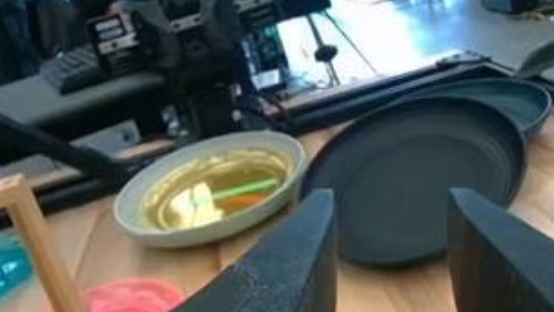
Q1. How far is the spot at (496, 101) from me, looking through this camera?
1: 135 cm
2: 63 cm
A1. 2

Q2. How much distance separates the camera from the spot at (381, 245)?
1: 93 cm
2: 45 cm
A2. 2

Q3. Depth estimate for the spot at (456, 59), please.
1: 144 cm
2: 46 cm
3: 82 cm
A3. 3

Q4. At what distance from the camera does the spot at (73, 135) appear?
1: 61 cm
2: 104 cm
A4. 2

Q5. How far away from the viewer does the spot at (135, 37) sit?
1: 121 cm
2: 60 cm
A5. 2

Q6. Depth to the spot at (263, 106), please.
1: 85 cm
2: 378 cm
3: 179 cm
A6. 1

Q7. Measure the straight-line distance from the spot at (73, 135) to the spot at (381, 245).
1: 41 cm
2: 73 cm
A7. 2

